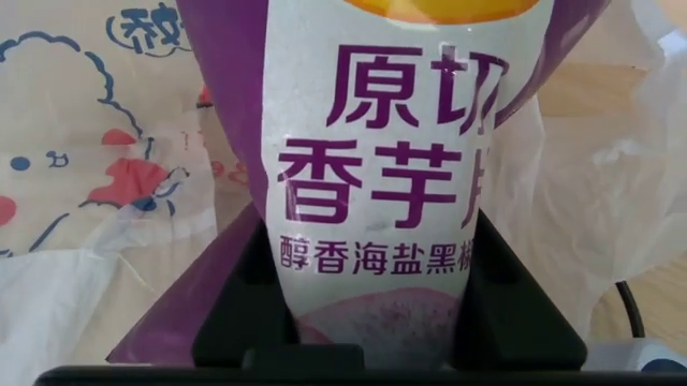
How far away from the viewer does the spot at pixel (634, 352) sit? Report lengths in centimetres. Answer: around 12.9 centimetres
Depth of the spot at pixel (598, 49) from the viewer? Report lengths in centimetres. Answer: around 28.1 centimetres
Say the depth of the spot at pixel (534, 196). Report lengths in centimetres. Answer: around 22.8 centimetres
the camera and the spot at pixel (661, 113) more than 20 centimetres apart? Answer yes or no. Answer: yes
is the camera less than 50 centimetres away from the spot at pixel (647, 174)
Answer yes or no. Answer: yes
